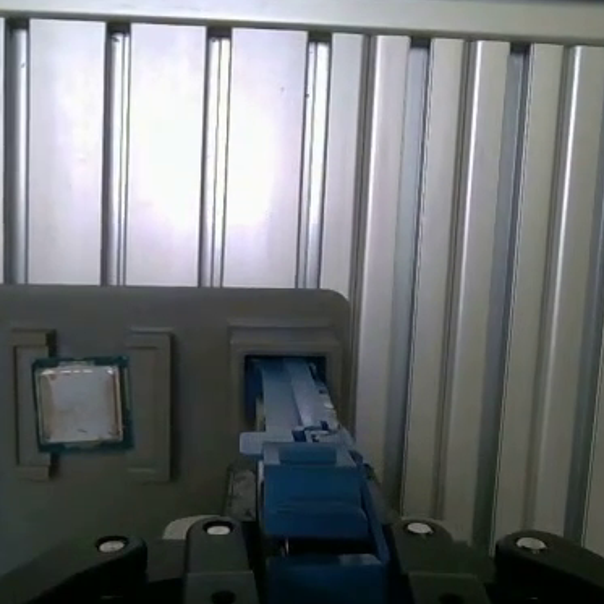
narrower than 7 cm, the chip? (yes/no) Yes
